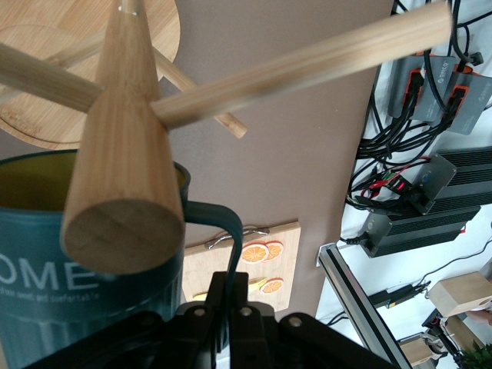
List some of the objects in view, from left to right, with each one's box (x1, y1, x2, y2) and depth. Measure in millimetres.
- round wooden board: [0, 0, 180, 150], 259 mm
- wooden cutting board: [182, 221, 301, 311], 540 mm
- orange slice: [241, 243, 269, 264], 554 mm
- orange slice: [260, 278, 284, 294], 665 mm
- orange slice: [264, 241, 284, 262], 568 mm
- black power supply: [357, 204, 480, 258], 617 mm
- gray electronic box: [388, 55, 456, 121], 415 mm
- black power supply: [410, 147, 492, 214], 543 mm
- wooden box: [428, 272, 492, 317], 1025 mm
- gray electronic box: [428, 72, 492, 135], 422 mm

